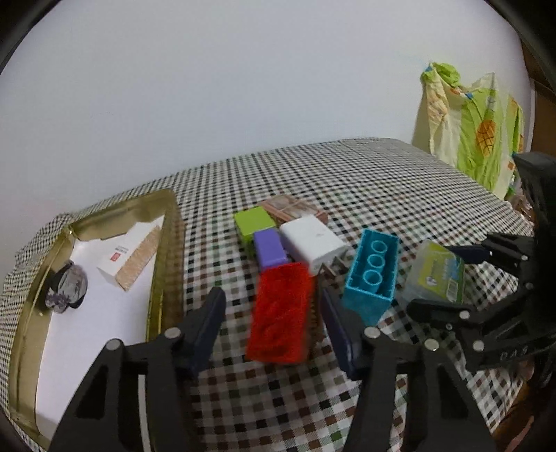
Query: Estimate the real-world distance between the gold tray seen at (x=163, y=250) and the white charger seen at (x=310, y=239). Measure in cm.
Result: 11.4cm
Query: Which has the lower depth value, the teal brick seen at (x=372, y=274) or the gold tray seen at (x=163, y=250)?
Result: the teal brick
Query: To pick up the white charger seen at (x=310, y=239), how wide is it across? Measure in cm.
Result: 5.0cm
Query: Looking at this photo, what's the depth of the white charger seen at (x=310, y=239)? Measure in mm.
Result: 161mm
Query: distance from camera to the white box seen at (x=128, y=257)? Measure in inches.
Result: 6.7in
